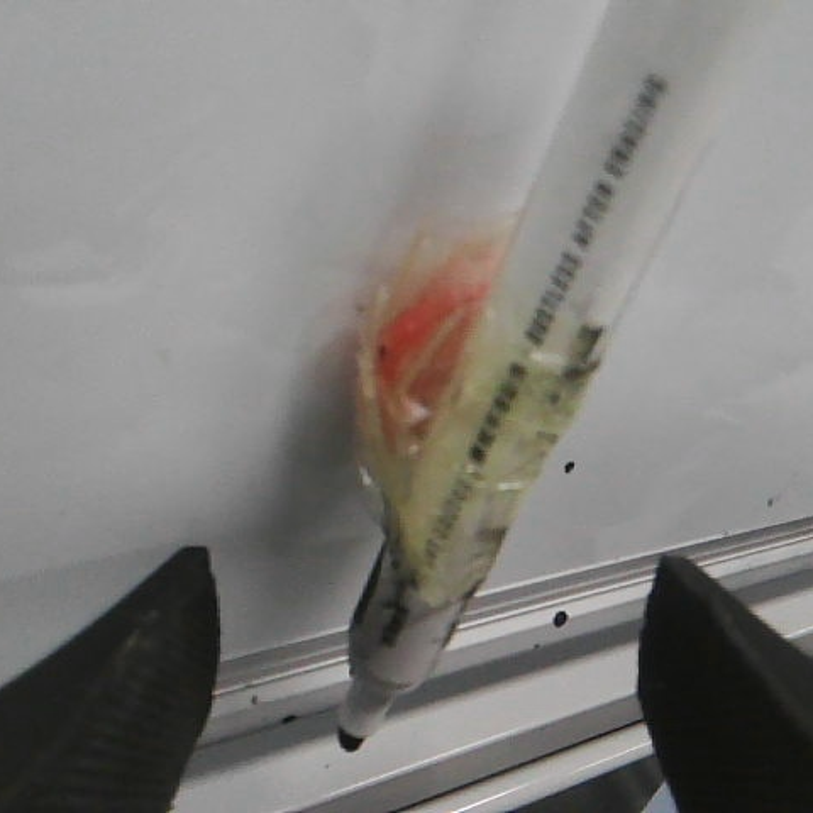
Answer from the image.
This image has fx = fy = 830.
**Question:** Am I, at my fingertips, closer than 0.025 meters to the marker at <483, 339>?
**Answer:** No

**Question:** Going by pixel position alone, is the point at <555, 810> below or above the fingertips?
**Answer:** Below

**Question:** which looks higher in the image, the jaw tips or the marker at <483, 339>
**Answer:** The marker at <483, 339>

